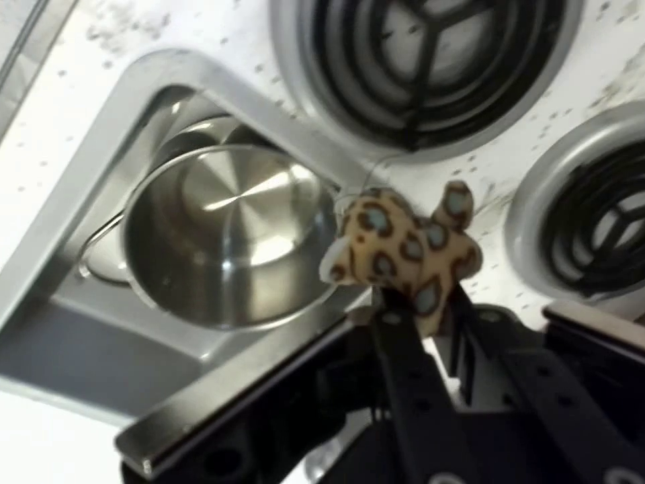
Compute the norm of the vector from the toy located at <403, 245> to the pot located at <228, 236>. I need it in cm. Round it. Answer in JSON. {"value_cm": 21}
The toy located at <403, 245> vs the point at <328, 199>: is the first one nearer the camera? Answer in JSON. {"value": true}
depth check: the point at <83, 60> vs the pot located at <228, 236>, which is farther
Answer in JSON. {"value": "pot located at <228, 236>"}
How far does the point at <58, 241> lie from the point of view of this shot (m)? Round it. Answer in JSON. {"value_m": 0.25}
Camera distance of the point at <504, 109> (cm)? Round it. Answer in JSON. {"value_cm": 22}
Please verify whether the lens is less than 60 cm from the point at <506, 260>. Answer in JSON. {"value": true}
